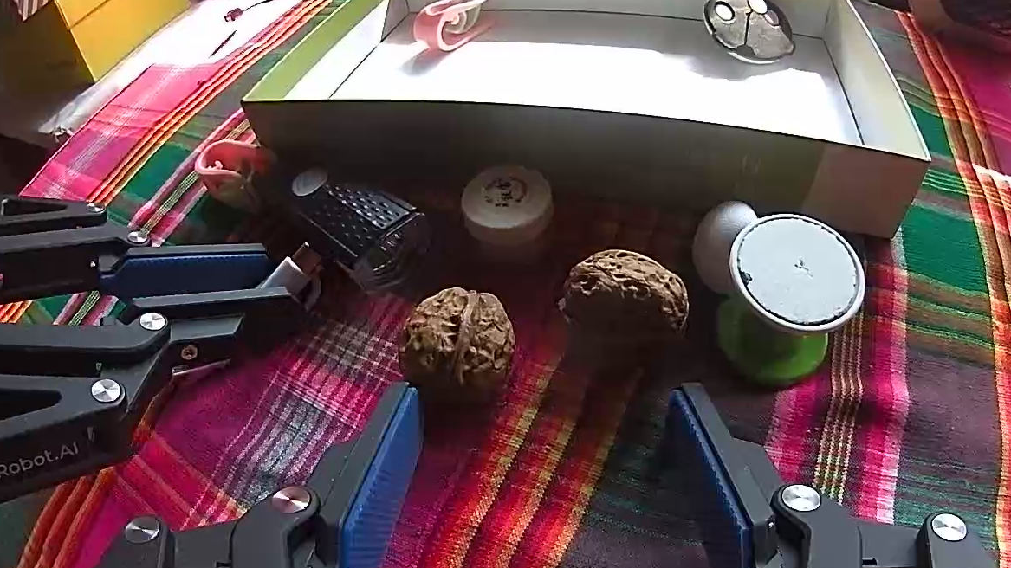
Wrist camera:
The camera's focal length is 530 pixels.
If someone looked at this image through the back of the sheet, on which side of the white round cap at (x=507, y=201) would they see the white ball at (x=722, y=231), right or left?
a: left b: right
a
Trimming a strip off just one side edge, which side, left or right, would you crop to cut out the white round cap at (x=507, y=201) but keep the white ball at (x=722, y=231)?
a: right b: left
b
